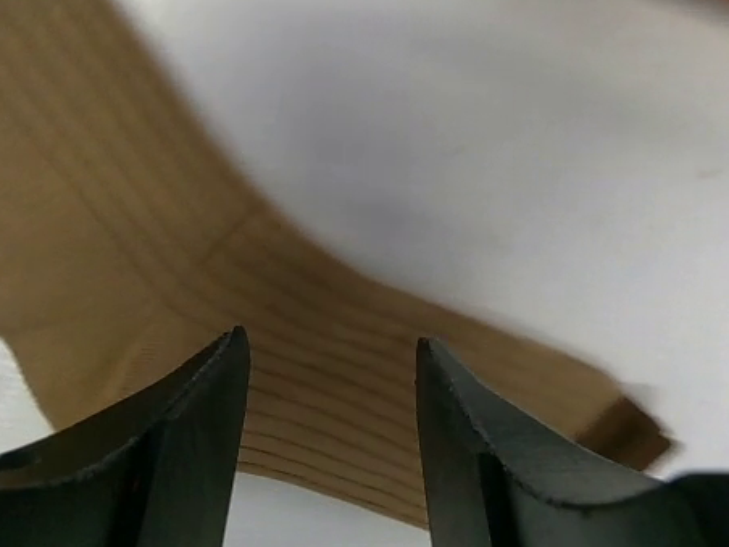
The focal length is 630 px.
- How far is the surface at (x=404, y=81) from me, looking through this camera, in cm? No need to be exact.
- 17 cm
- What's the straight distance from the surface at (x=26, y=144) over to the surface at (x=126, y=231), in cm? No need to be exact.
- 3 cm
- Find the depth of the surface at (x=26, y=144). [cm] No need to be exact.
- 16 cm
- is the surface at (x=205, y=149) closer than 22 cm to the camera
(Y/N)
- Y
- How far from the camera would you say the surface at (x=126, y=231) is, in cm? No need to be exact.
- 17 cm
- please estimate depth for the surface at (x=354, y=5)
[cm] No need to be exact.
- 16 cm
